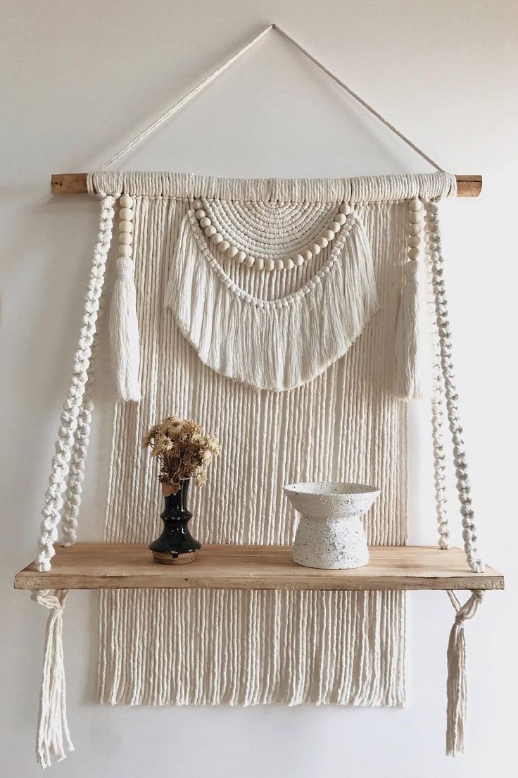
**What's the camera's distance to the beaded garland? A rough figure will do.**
1.4 metres

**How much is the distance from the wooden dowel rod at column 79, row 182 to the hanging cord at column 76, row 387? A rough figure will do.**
0.3 metres

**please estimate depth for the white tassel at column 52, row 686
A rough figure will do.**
1.3 metres

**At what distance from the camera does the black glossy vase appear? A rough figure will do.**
1.3 metres

